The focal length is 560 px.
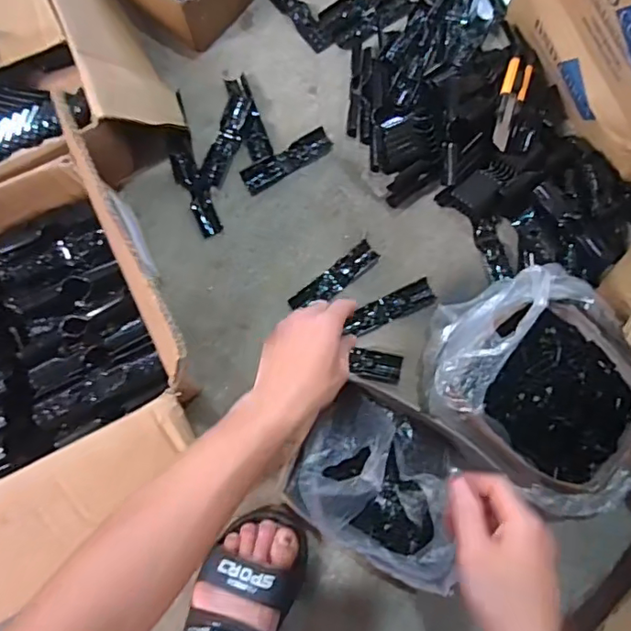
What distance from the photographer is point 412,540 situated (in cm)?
64.2

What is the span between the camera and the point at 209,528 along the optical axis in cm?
41.2

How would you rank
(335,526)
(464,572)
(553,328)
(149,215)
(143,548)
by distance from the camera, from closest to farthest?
(143,548)
(464,572)
(335,526)
(553,328)
(149,215)

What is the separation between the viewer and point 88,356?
0.584 meters

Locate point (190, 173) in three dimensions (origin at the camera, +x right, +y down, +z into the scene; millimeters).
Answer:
(-165, -188, 732)

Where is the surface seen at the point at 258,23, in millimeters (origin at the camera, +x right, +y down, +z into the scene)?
(-82, -419, 774)

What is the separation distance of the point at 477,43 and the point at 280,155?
12.16 inches

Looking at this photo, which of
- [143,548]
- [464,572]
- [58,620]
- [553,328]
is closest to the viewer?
[58,620]

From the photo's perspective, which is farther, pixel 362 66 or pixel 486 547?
pixel 362 66

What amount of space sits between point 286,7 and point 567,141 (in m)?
0.435

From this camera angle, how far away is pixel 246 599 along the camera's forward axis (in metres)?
0.605

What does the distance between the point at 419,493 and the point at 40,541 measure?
0.394m

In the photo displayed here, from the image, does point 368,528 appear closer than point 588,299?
No

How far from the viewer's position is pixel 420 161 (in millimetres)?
698

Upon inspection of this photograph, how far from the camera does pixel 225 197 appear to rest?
73.4 cm

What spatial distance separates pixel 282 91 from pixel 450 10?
26.6 centimetres

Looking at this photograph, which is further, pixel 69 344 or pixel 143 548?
pixel 69 344

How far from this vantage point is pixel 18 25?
660 millimetres

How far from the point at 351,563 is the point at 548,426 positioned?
0.907 ft

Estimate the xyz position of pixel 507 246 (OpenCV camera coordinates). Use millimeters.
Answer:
(249, -90, 708)

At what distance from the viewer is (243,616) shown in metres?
0.596

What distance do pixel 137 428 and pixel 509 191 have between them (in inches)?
19.92

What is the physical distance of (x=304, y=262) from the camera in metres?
0.718
